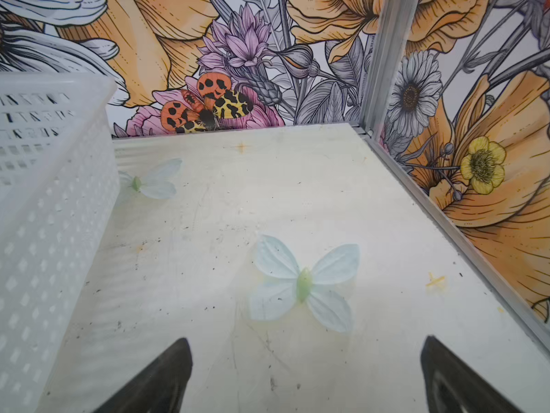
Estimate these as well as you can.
**Tell me how to nudge the arm so it's aiming right at the white basket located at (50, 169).**
You'd go 15.2 cm to the left and 5.0 cm up.

**How far is it, along the gripper's heading, from the fingertips to the white basket?**
7.6 cm more.

